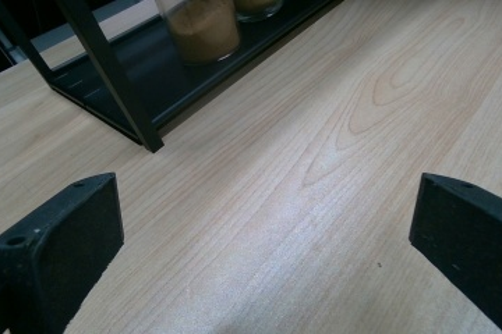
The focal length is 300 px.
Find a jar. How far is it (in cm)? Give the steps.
Pixel: (200, 20)
Edges: (169, 32), (237, 32)
Apparent span = 237 - 169 = 68 px
Actual span ≈ 5.4 cm
Depth = focal length × actual span / apparent span = 300 × 5.4 / 68 = 23.8 cm
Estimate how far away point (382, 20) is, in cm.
25.5
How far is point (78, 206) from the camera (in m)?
0.071
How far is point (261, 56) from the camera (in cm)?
25.1
